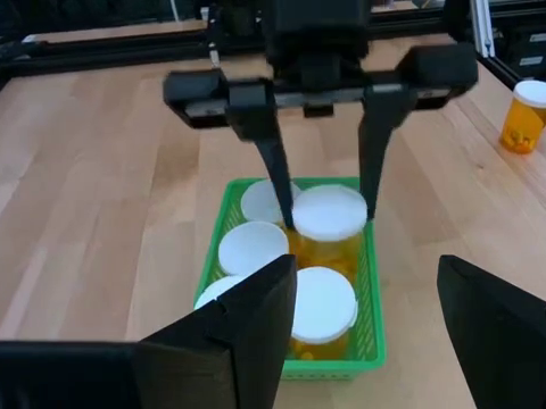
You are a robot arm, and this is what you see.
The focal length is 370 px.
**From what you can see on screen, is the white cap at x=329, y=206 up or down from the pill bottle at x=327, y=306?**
Up.

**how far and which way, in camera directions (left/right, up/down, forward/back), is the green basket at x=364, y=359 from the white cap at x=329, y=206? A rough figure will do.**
Right by 2 cm, down by 9 cm, back by 1 cm.

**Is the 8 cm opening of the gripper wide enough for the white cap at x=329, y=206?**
Yes.

